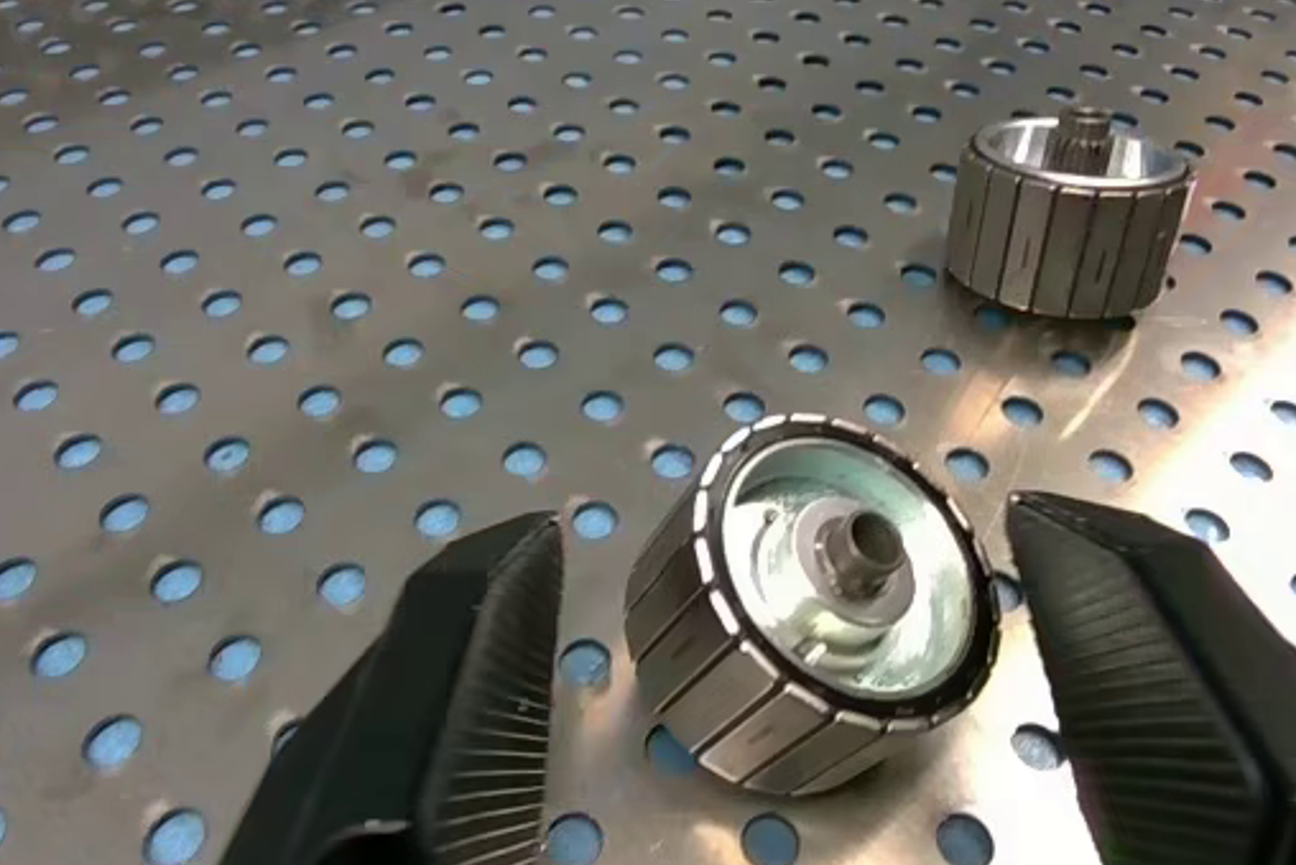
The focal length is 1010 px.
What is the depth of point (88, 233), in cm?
20.0
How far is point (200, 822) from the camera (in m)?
0.122
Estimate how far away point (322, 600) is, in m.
0.144
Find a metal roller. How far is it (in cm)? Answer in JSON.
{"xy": [812, 613], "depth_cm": 11.2}
